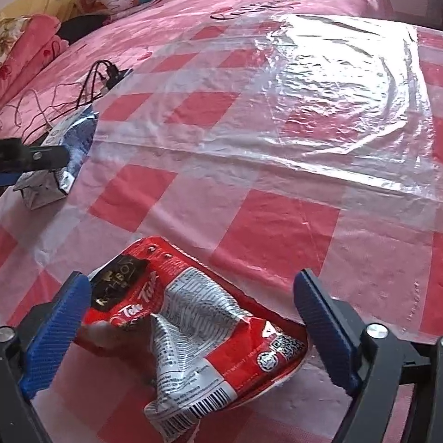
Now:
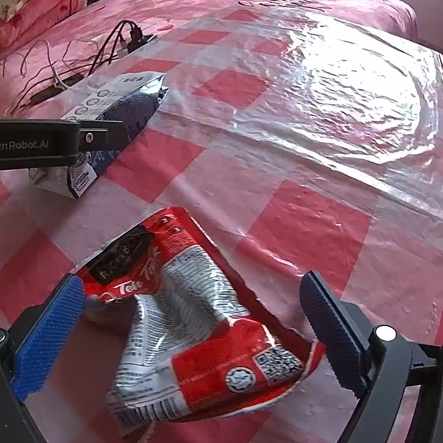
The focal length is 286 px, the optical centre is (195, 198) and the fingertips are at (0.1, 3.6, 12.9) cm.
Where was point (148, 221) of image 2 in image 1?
[133, 249]
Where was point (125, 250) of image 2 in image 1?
[120, 277]
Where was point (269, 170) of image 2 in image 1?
[236, 183]
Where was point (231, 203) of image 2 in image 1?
[202, 222]
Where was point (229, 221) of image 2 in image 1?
[201, 238]
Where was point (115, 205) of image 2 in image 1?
[104, 239]
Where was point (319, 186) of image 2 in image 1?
[285, 189]
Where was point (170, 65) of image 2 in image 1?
[144, 98]
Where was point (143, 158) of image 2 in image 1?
[124, 192]
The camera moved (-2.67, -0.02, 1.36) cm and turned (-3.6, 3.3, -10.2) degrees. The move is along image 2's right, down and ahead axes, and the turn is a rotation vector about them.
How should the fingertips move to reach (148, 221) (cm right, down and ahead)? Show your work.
In image 1: (133, 249)
Lens distortion: too large to triangulate
Depth by eye ≈ 12.8 cm
Right of the camera = (x - centre x) × depth / focal length = (148 - 195) × 12.8 / 286 = -2.1 cm
Down from the camera = (y - centre y) × depth / focal length = (221 - 198) × 12.8 / 286 = 1.0 cm
Offset = (right, down, depth) - fingertips = (-2.1, 1.0, 12.8) - (0.1, 3.6, 12.9) = (-2.2, -2.6, -0.1) cm
Between the fingers? no
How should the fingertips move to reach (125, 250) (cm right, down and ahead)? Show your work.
In image 1: (120, 277)
Lens distortion: too large to triangulate
Depth by eye ≈ 12.2 cm
Right of the camera = (x - centre x) × depth / focal length = (125 - 195) × 12.2 / 286 = -3.0 cm
Down from the camera = (y - centre y) × depth / focal length = (250 - 198) × 12.2 / 286 = 2.2 cm
Offset = (right, down, depth) - fingertips = (-3.0, 2.2, 12.2) - (0.1, 3.6, 12.9) = (-3.1, -1.4, -0.7) cm
Between the fingers? maybe
